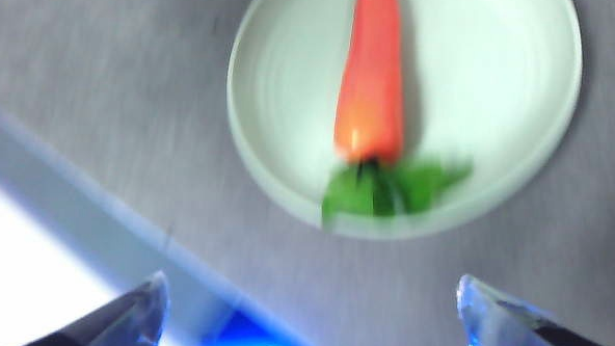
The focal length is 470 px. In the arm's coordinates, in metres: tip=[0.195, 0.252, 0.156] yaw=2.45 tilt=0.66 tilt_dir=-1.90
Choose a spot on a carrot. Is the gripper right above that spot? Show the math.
Carrot: pixel (368, 120)
Where the gripper would land: (382, 302)
Error right in the image ≈ 0.002 m
Error up in the image ≈ 0.094 m
Image right, in the arm's axes = (cos(yaw), sin(yaw)) = (cos(2.45), sin(2.45)) = (-0.770, 0.638)
Image up, in the arm's axes = (-sin(yaw), cos(yaw)) = (-0.638, -0.770)
Move = error right × image right + error up × image up = 0.002 × (-0.770, 0.638) + 0.094 × (-0.638, -0.770) = (-0.062, -0.071) m
Goal = tip + move = (0.195, 0.252) + (-0.062, -0.071) = (0.133, 0.181) m
Length of the move = √((-0.062)² + (-0.071)²) = 0.094 m
Lined up (within 0.02 m)? 0.094 ≥ 0.02, so no
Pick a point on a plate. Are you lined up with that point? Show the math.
Plate: pixel (492, 45)
Where the gripper would land: (382, 302)
Error right in the image ≈ 0.070 m
Error up in the image ≈ 0.145 m
Image right, in the arm's axes = (cos(yaw), sin(yaw)) = (cos(2.45), sin(2.45)) = (-0.770, 0.638)
Image up, in the arm's axes = (-sin(yaw), cos(yaw)) = (-0.638, -0.770)
Move = error right × image right + error up × image up = 0.070 × (-0.770, 0.638) + 0.145 × (-0.638, -0.770) = (-0.146, -0.067) m
Goal = tip + move = (0.195, 0.252) + (-0.146, -0.067) = (0.049, 0.185) m
Length of the move = √((-0.146)² + (-0.067)²) = 0.161 m
Lined up (within 0.02 m)? 0.161 ≥ 0.02, so no
